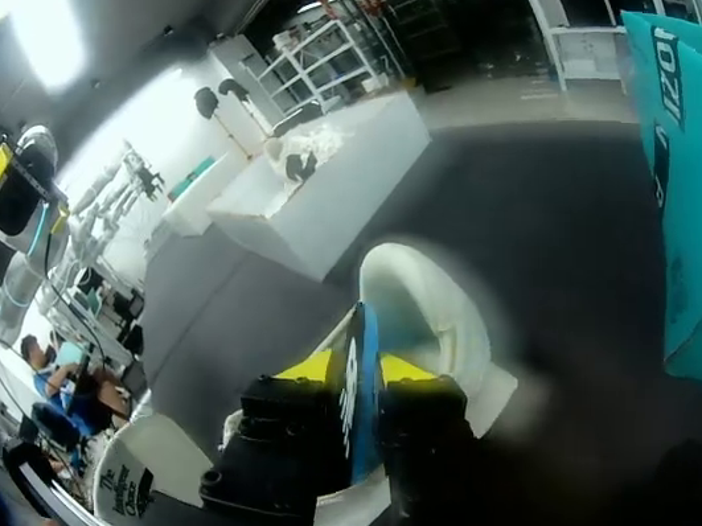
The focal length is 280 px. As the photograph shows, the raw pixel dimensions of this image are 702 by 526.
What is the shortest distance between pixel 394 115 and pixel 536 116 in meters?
2.02

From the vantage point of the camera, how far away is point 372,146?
331mm

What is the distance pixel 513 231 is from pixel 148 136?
186.31 inches

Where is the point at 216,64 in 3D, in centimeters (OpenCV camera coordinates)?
(-238.1, -338.3, 349.8)

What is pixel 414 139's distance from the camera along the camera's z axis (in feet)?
1.25

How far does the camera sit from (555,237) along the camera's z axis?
190 mm

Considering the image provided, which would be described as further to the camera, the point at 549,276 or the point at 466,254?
the point at 466,254

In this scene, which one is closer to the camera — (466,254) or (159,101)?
(466,254)

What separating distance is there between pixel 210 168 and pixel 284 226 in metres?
0.80

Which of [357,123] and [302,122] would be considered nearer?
[357,123]

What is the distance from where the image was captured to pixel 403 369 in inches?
3.64

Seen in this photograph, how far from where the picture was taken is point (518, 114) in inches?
66.97

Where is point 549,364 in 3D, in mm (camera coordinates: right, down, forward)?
(127, 68, 139)

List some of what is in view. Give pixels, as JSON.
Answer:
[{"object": "white heel collar", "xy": [427, 312]}, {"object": "thin blue-edged insole", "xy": [357, 323]}]

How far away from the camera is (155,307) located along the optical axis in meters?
0.69

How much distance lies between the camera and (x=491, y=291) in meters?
0.20

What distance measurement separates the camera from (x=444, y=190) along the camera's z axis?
1.019 ft

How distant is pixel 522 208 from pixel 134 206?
4.45 metres
